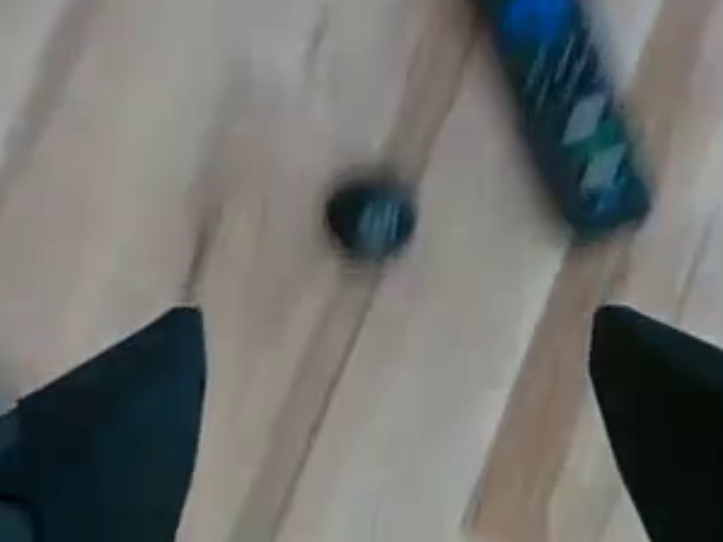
Input: How about the small black cap at (368, 218), does it exceed 50 mm across? (Y/N)
Output: N
Input: Let me know the depth of the small black cap at (368, 218). (in millimeters) Number only.
Output: 293
Input: Find the distance between the small black cap at (368, 218) and the dark remote at (552, 71). (in millimeters) Number only.
Output: 92
